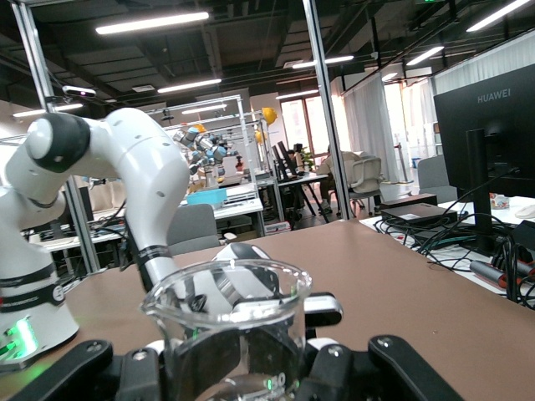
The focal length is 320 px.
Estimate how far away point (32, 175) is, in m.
0.634
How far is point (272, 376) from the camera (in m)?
0.094
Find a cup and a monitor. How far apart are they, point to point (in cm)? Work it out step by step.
Cup: at (229, 317), depth: about 9.6 cm
Monitor: at (491, 110), depth: about 84.6 cm
Gap across the image: about 65.8 cm
Depth gap = 84.6 - 9.6 = 75.0 cm
Total distance = sqrt(gap across the image^2 + depth gap^2) = sqrt(65.8^2 + 75.0^2) = 99.8 cm
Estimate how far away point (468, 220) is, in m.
1.067
